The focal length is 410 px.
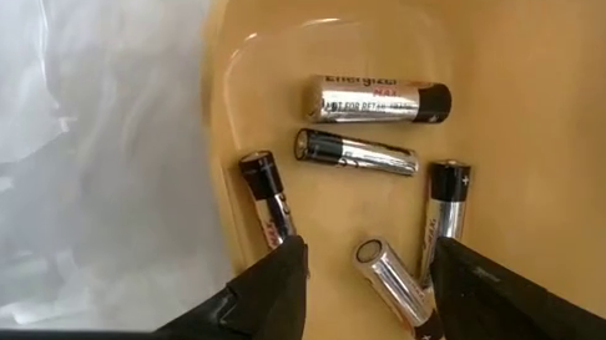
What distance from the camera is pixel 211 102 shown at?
11.8 centimetres

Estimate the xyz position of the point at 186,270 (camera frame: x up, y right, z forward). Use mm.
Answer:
(-32, -37, 128)

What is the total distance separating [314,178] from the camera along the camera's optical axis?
0.14m

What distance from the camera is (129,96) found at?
11.5 centimetres

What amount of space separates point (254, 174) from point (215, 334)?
69 mm

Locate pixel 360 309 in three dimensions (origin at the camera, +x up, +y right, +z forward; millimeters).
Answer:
(-55, 23, 155)

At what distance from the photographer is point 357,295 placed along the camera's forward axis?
153 millimetres

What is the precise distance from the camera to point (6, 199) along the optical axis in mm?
107

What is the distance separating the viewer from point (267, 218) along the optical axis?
0.13m

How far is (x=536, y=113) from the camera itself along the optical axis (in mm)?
127

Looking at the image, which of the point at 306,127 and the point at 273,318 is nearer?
the point at 273,318

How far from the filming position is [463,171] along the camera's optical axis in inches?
5.65

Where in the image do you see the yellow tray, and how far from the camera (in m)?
(543, 107), 0.126 m

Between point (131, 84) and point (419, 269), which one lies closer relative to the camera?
point (131, 84)

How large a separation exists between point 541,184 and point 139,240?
0.13m

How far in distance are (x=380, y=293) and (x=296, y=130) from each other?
0.229ft

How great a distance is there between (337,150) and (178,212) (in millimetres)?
53
